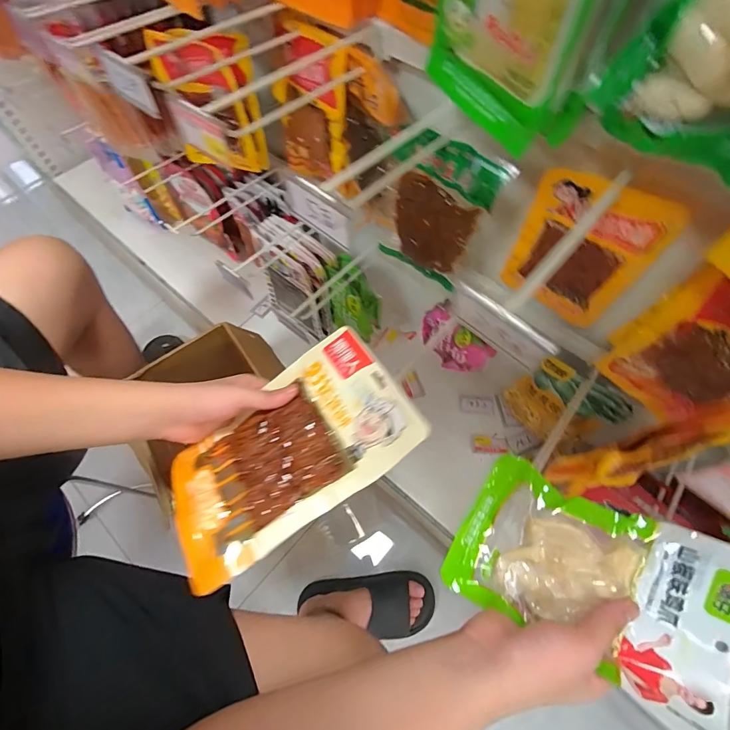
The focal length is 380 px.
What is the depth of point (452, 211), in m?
0.509
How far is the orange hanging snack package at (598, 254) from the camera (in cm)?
46.9
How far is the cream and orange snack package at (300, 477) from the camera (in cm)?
39.7
